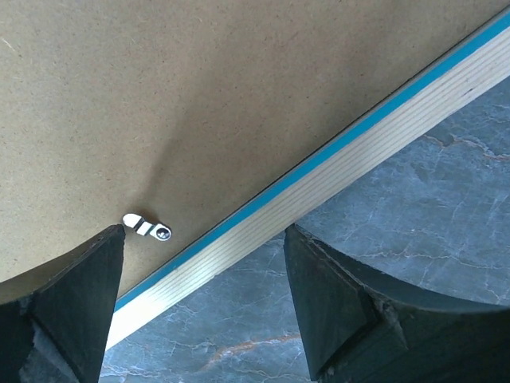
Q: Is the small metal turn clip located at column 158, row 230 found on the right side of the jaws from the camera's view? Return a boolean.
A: False
